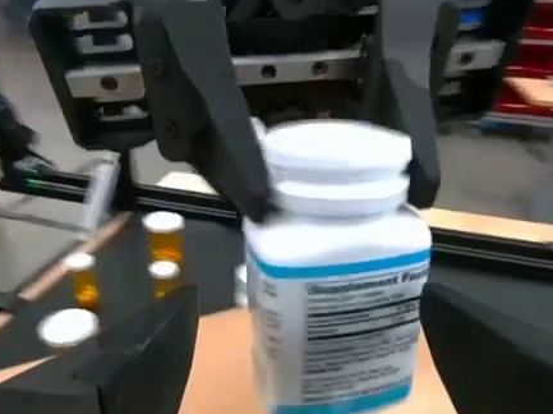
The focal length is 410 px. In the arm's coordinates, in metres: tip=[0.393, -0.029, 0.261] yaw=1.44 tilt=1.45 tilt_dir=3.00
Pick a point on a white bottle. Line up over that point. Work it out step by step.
White bottle: at (339, 253)
Going straight down, the gripper lands at: (308, 297)
Gap right in the picture ≈ 0.006 m
Gap up in the picture ≈ 0.000 m
Picture right, in the arm's axes = (cos(yaw), sin(yaw)) = (cos(1.44), sin(1.44)) = (0.130, 0.991)
Picture up, in the arm's axes = (-sin(yaw), cos(yaw)) = (-0.991, 0.130)
Move = gap right × picture right + gap up × picture up = 0.006 × (0.130, 0.991) + 0.000 × (-0.991, 0.130) = (0.001, 0.006) m
Goal = tip + move = (0.393, -0.029) + (0.001, 0.006) = (0.394, -0.023) m
Distance to move = √(0.001² + 0.006²) = 0.006 m
Lined up before moving (within 0.02 m)? 0.006 < 0.02, so yes
